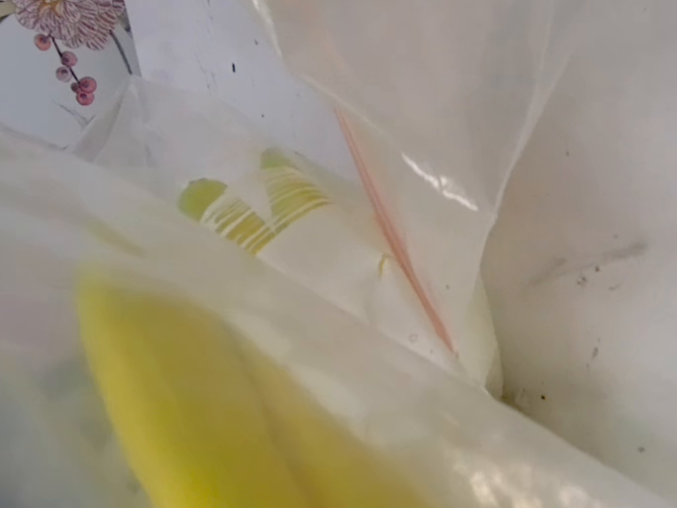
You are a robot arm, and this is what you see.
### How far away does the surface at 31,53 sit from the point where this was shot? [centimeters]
59.1

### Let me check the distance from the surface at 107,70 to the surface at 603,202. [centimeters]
54.3

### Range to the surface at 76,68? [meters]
0.607

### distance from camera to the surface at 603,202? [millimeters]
145

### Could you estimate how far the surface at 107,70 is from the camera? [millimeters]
615

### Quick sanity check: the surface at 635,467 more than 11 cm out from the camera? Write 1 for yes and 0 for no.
1

